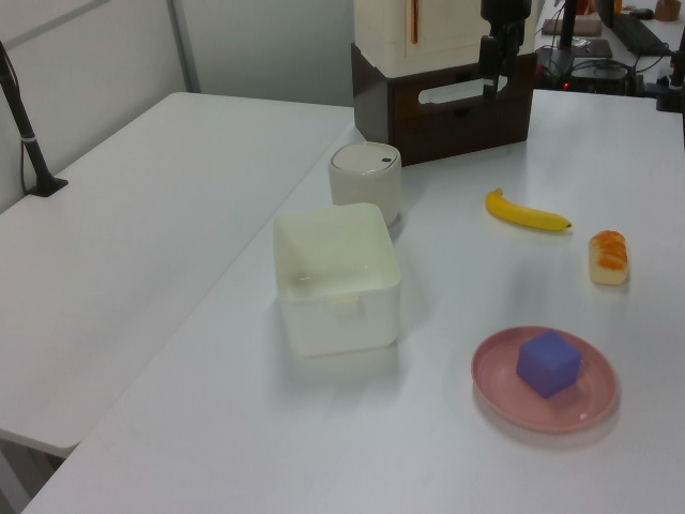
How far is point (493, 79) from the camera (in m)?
1.02
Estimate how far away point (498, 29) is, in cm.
98.5
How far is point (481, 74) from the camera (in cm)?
100.2
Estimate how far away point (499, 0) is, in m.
0.96
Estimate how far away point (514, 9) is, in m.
0.96
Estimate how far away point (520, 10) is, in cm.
96.7
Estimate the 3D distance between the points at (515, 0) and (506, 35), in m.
0.06
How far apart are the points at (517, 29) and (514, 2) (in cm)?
6.7
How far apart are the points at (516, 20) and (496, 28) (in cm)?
3.1
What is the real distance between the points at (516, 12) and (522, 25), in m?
0.10
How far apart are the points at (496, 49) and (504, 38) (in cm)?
4.1
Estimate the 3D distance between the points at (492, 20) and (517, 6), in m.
0.04
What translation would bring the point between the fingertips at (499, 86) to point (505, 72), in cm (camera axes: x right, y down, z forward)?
1.7, -3.1, 2.7
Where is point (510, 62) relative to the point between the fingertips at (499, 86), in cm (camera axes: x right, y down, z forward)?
2.1, -4.3, 1.3
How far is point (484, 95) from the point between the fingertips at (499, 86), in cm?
5.5
